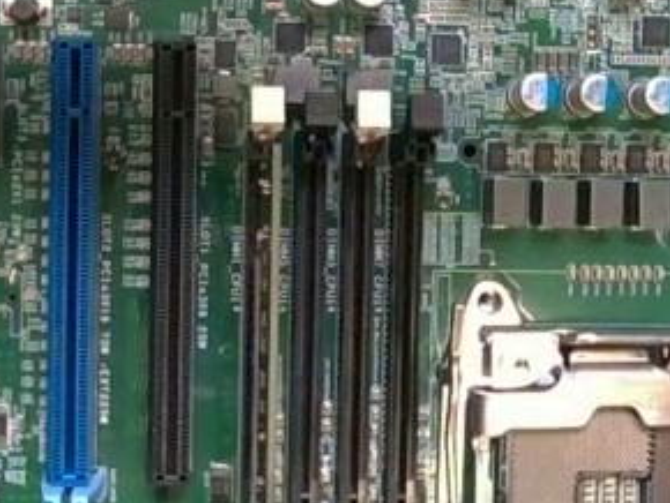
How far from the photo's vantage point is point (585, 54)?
20.2cm

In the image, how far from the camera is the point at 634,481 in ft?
0.682

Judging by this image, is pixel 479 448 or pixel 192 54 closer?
pixel 192 54

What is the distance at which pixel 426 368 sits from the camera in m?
0.200

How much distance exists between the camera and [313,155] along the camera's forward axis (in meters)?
0.182

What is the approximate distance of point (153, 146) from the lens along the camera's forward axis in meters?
0.182

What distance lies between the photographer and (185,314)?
18.5cm

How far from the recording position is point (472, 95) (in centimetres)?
19.8

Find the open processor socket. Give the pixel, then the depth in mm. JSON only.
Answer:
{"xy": [618, 492], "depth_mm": 208}

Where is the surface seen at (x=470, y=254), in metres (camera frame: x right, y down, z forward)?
(0.029, 0.001, 0.200)

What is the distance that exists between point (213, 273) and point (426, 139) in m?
0.052

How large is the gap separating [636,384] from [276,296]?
0.080 metres

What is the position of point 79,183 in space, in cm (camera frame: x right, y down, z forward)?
(-5.2, -1.4, 17.9)

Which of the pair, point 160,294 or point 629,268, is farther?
point 629,268

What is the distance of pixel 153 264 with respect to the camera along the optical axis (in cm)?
18.4

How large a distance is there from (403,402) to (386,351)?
1.1cm

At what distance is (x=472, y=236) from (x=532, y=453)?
4.8 centimetres
